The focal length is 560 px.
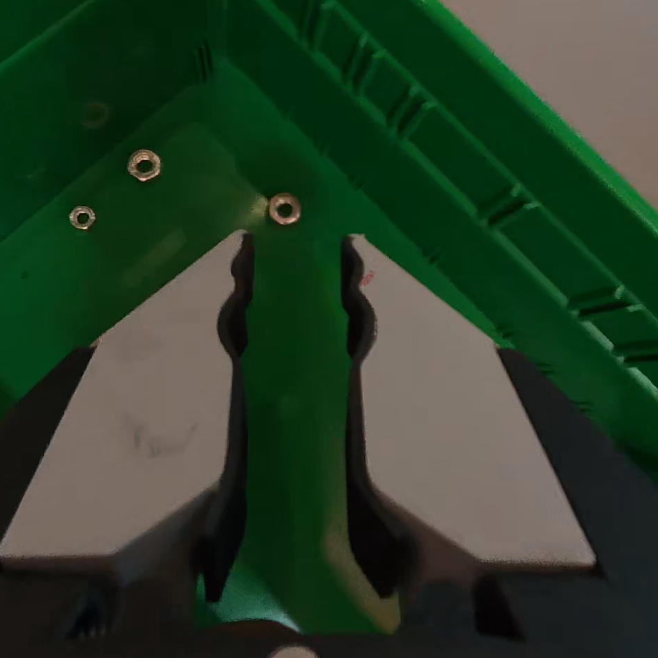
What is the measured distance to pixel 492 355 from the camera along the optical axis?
3.77 inches

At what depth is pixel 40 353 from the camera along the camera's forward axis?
0.22 metres

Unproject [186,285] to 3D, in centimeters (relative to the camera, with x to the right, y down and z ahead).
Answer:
(-2.8, -0.9, 10.9)

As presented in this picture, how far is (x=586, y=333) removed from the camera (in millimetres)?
212

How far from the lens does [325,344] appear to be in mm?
244

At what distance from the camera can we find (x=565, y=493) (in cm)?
7.4

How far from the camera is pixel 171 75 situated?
8.86 inches

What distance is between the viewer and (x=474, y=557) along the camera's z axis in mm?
67

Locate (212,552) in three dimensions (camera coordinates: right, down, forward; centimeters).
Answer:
(-1.6, 2.9, 7.5)

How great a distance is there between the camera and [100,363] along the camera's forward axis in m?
0.09

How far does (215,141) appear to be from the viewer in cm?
24.2

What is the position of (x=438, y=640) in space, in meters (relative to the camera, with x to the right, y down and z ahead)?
(0.010, 0.029, 0.055)
